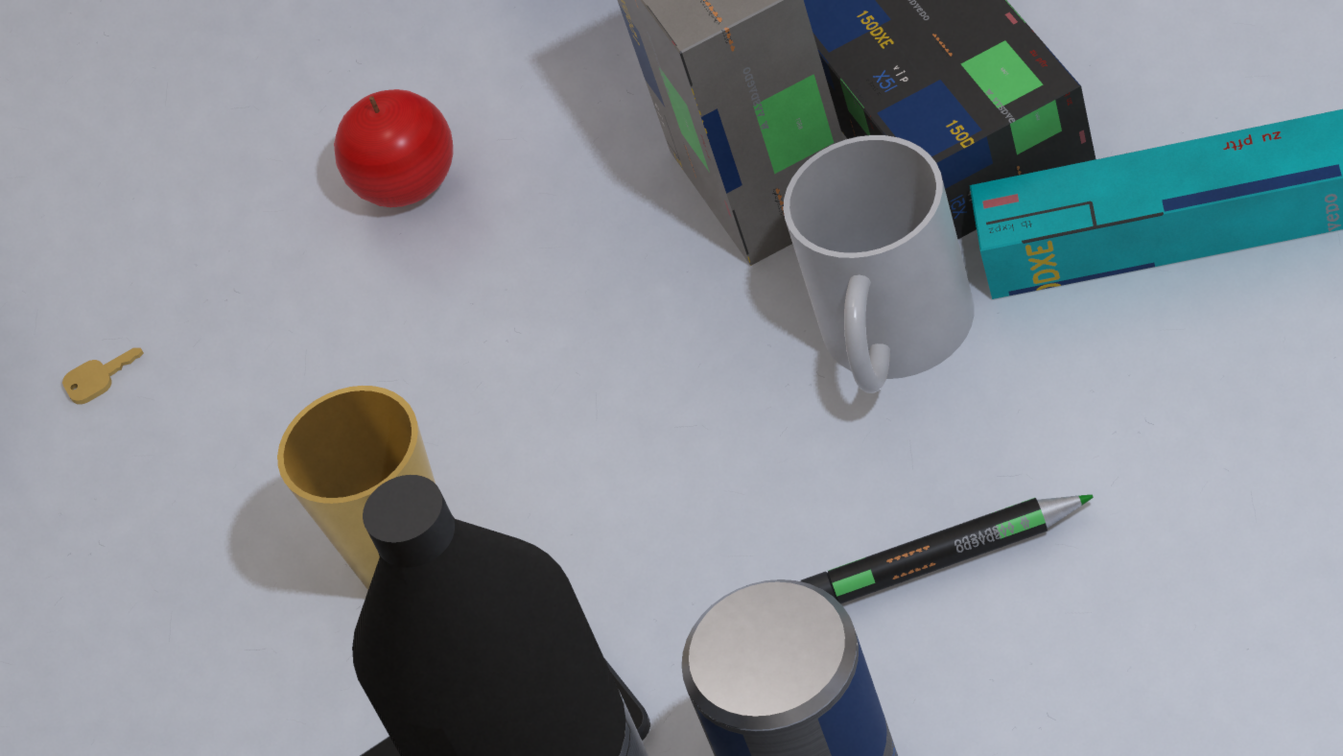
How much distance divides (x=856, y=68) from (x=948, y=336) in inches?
5.95

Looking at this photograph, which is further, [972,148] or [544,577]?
[972,148]

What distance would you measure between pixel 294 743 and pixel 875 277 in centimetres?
34.4

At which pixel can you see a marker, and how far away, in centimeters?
(945,547), 147.5 centimeters

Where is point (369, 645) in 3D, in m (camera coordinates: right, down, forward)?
(-0.112, 0.100, 1.216)

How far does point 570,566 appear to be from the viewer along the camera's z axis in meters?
1.54

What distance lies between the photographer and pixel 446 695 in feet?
3.94

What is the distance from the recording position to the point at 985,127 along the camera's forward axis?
156.8cm

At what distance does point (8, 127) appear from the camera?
71.72 inches

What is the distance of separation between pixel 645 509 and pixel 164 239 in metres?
0.35

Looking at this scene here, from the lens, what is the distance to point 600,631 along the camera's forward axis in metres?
1.51

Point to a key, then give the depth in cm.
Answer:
(96,376), 168.2 cm

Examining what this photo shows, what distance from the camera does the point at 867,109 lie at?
5.227ft

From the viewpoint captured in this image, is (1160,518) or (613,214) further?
(613,214)

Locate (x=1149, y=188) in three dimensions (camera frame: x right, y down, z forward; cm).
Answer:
(22.7, -9.0, 154.8)

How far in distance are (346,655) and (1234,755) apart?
1.376ft

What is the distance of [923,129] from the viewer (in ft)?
5.17

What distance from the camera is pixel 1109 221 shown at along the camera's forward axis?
154.1 cm
